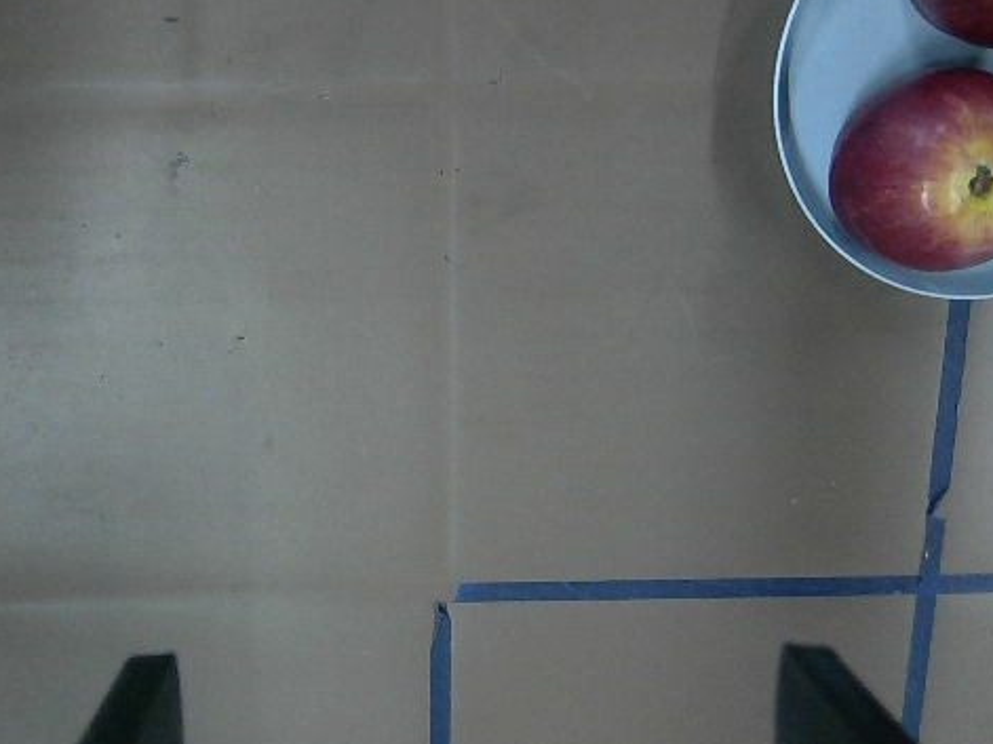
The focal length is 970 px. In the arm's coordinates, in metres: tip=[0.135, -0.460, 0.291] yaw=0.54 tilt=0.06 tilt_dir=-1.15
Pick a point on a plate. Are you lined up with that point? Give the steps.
Plate: pixel (857, 36)
Spot straight below the gripper: (434, 351)
Offset right in the picture ≈ 0.180 m
Offset up in the picture ≈ 0.136 m
Picture right, in the arm's axes = (cos(yaw), sin(yaw)) = (cos(0.54), sin(0.54)) = (0.858, 0.514)
Picture up, in the arm's axes = (-sin(yaw), cos(yaw)) = (-0.514, 0.858)
Move = offset right * picture right + offset up * picture up = 0.180 * (0.858, 0.514) + 0.136 * (-0.514, 0.858) = (0.085, 0.209) m
Goal = tip + move = (0.135, -0.460) + (0.085, 0.209) = (0.220, -0.251) m
Distance to move = sqrt(0.085^2 + 0.209^2) = 0.226 m
Lined up (within 0.02 m)? 0.226 >= 0.02, so no
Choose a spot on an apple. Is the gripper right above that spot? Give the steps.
Apple: pixel (947, 163)
Spot straight below the gripper: (434, 351)
Offset right in the picture ≈ 0.188 m
Offset up in the picture ≈ 0.082 m
Picture right, in the arm's axes = (cos(yaw), sin(yaw)) = (cos(0.54), sin(0.54)) = (0.858, 0.514)
Picture up, in the arm's axes = (-sin(yaw), cos(yaw)) = (-0.514, 0.858)
Move = offset right * picture right + offset up * picture up = 0.188 * (0.858, 0.514) + 0.082 * (-0.514, 0.858) = (0.119, 0.167) m
Goal = tip + move = (0.135, -0.460) + (0.119, 0.167) = (0.254, -0.293) m
Distance to move = sqrt(0.119^2 + 0.167^2) = 0.205 m
Lined up (within 0.02 m)? 0.205 >= 0.02, so no
